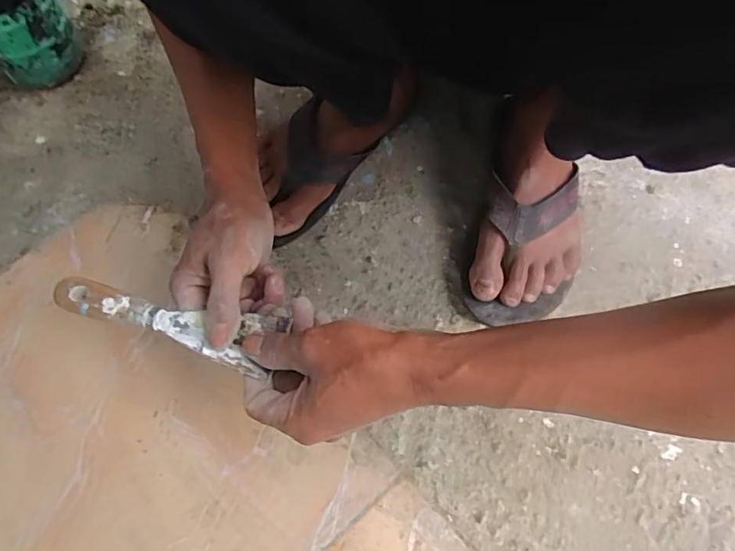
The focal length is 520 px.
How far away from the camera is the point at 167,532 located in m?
0.426

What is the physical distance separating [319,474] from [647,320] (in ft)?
1.009

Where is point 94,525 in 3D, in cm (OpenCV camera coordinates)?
(-22.5, 20.5, 42.5)

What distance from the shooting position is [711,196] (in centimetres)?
56.7

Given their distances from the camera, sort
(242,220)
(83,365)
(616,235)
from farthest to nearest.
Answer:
(616,235) > (83,365) > (242,220)

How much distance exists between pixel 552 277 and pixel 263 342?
288 mm

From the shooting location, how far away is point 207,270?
0.367 m

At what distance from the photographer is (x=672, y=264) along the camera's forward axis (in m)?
0.536

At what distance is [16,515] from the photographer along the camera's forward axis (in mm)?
433

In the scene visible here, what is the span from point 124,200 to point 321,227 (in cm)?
21.5

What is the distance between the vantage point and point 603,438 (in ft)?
1.519

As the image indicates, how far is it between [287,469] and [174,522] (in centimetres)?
10.0

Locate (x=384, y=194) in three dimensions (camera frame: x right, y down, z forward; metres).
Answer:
(0.018, -0.087, 0.555)

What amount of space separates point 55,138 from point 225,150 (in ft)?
1.063

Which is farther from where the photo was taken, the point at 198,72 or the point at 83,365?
the point at 83,365

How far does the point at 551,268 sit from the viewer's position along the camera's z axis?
0.491 meters

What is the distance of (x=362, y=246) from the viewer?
534mm

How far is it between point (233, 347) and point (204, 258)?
66mm

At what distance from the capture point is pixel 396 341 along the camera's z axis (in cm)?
28.9

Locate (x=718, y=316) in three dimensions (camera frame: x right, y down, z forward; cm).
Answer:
(14.8, 1.7, 22.2)

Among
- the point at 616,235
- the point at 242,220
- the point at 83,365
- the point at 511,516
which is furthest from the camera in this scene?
the point at 616,235

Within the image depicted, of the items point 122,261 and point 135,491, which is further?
point 122,261

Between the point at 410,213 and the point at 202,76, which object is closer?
the point at 202,76
